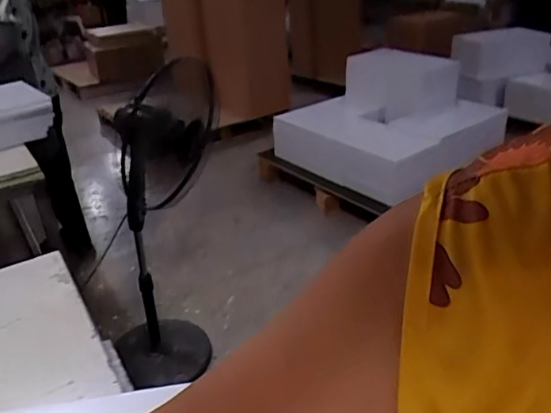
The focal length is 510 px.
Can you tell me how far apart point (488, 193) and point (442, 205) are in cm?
1.9

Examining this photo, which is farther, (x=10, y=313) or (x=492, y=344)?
(x=10, y=313)

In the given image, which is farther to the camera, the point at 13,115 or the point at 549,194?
the point at 13,115

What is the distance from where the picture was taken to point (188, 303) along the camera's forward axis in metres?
2.036

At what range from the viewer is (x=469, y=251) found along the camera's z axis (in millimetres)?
196

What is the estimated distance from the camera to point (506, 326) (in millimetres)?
188

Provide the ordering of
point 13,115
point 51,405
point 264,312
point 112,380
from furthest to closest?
point 264,312, point 13,115, point 112,380, point 51,405

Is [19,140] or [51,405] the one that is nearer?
[51,405]

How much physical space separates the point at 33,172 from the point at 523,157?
1.475m

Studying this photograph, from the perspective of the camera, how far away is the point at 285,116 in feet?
9.630

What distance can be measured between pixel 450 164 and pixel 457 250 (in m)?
2.684

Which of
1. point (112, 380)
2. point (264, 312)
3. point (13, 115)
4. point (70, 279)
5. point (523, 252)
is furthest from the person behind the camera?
point (264, 312)

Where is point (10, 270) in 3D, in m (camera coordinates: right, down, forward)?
(-0.455, 0.111, 0.875)

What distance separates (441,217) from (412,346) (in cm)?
5.4

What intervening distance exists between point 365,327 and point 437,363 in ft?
0.123

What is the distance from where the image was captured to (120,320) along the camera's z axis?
6.646 ft

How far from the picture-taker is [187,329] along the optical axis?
193.9cm

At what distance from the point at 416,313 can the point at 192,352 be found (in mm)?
1727

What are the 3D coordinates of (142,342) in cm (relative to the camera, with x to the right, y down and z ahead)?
(-46.8, 47.9, 179.8)

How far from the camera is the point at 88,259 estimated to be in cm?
250.6

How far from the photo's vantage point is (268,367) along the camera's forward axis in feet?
0.902

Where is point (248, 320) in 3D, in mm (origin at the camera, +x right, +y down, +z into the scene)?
(-106, 444, 1978)

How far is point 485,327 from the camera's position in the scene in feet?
0.625
